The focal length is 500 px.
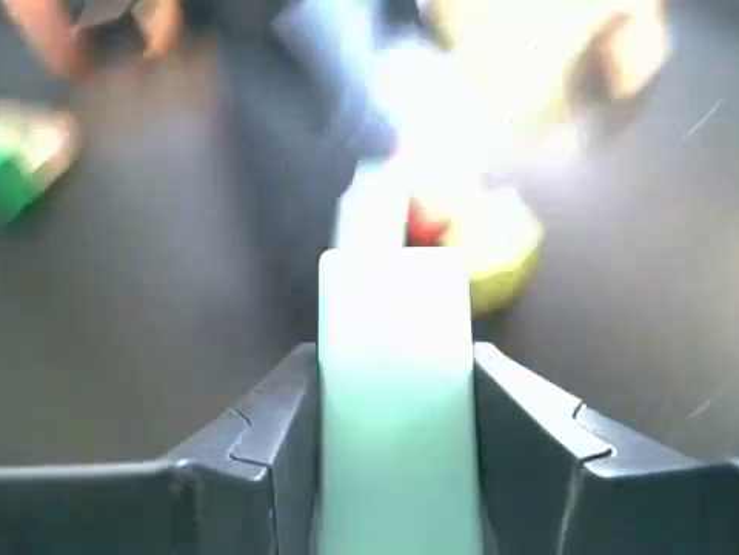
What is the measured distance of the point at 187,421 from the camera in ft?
0.67

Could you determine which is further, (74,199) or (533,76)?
(533,76)

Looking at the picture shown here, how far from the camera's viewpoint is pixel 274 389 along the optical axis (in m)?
0.08

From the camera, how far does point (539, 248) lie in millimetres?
269

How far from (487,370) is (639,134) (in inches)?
12.13

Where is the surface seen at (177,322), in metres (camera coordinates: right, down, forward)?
(-0.091, 0.021, 0.234)

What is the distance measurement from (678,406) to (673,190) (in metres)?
0.14

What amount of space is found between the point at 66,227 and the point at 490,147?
0.842ft

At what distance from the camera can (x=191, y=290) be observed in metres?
0.25

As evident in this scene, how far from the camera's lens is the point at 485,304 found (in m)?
0.24

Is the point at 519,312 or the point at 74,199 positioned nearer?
the point at 519,312

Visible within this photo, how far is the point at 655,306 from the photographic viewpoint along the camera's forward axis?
0.25m

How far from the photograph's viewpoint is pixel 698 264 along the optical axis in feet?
0.86

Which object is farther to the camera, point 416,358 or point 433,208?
point 433,208

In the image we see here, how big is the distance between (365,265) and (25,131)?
1.004 feet

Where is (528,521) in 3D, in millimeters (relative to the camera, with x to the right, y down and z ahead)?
(23, 35, 73)

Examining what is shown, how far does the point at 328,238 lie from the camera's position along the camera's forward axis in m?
0.27

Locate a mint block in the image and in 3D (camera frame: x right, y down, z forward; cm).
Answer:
[397, 384], at (0.5, 2.0, 9.4)
